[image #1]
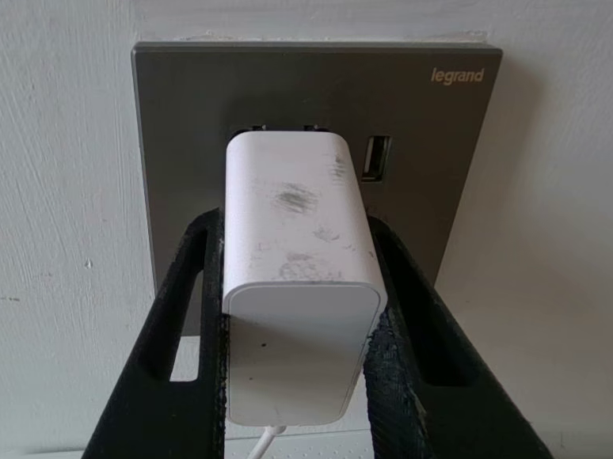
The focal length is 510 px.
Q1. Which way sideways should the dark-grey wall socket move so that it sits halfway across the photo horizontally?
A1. Right.

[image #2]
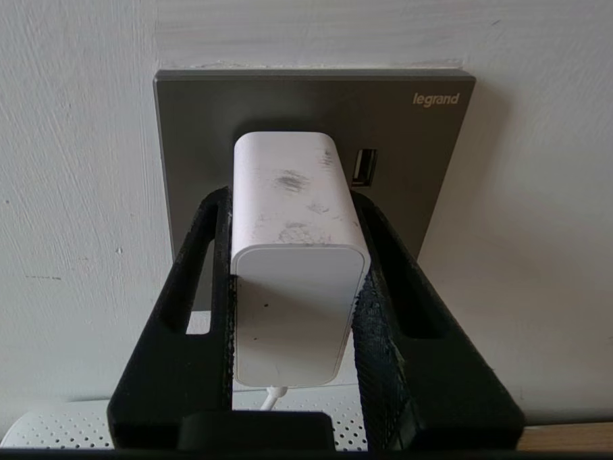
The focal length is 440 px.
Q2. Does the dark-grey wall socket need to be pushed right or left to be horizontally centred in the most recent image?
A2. Right.

